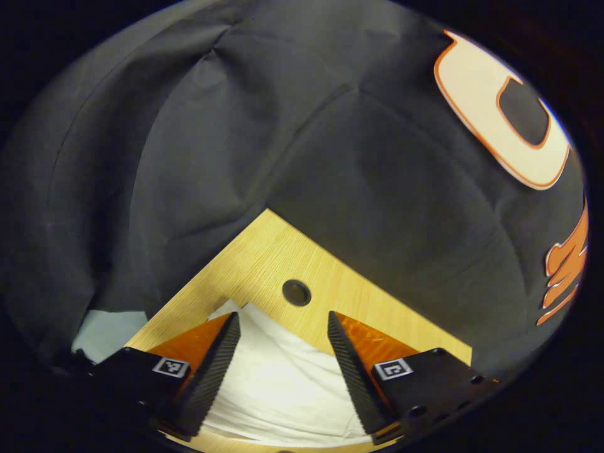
How far from the camera would you say the spot at pixel (x=390, y=111) is (cm)? Answer in a sentence.
Answer:
It's roughly 22.8 cm from the lens.
Which lies at the greater depth: the spot at pixel (x=322, y=266) or the spot at pixel (x=233, y=137)? Answer in a sentence.
Answer:
The spot at pixel (x=322, y=266) is the farther one.
I'm wondering how far the spot at pixel (x=239, y=267) is from the spot at pixel (x=358, y=345). [cm] Tell me briefly.
Answer:
25.2 cm
How much is the distance from the spot at pixel (x=202, y=165) to the spot at pixel (x=360, y=263) (cm)? Tell me briefly.
Answer:
38.4 cm
Estimate how far from the lens the spot at pixel (x=239, y=267) is. [cm] Tell me briefly.
Answer:
About 30.7 cm.
Please report the distance between the lens and the spot at pixel (x=360, y=263). [cm] Answer in a sentence.
Answer:
I'd say 43.4 cm.
What distance separates the spot at pixel (x=358, y=345) from the camera (cm)? Tell me briefly.
Answer:
Estimated at 9.4 cm.
How far apart are the spot at pixel (x=322, y=266) and the spot at pixel (x=233, y=137) in real space, point to point (cm)? Tell me briefly.
Answer:
About 32.3 cm.
